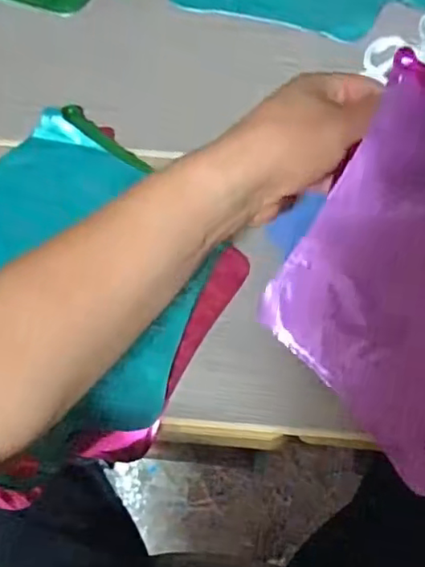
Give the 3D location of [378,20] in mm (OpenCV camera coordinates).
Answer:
(140, -208, 497)

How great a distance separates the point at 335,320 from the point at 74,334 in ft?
0.525

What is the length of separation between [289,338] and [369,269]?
67 mm

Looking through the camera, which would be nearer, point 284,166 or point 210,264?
point 284,166

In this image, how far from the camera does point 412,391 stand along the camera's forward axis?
34.8 cm

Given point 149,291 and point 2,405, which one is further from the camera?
point 149,291

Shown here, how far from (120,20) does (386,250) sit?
0.494m

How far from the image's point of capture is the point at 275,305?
0.363 metres

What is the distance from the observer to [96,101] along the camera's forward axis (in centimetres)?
76.2

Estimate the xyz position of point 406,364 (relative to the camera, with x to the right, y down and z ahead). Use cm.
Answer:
(12.6, 5.3, 35.2)

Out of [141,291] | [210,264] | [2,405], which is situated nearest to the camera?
[2,405]

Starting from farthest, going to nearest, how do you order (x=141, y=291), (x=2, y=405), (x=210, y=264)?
(x=210, y=264) > (x=141, y=291) > (x=2, y=405)

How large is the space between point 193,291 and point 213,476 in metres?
0.777

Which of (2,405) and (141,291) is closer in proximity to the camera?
(2,405)

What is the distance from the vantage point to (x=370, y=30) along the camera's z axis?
49.4cm

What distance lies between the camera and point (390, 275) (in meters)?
0.359

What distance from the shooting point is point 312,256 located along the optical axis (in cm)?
36.1

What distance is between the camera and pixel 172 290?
32.7 cm

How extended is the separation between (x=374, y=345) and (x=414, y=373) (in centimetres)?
3.1

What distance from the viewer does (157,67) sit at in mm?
740

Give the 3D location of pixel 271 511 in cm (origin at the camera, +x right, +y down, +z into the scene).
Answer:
(11.4, 44.6, 105.0)

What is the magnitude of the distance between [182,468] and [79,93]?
0.670 metres

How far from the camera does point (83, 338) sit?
29.4 centimetres
